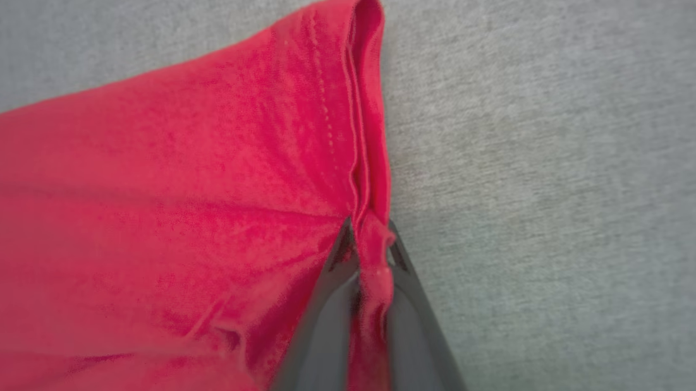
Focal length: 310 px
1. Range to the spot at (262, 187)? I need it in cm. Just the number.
10.3
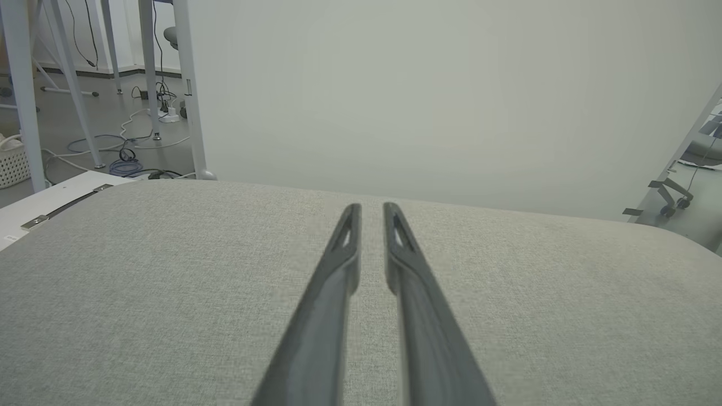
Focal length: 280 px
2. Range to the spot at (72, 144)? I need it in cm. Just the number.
121.0
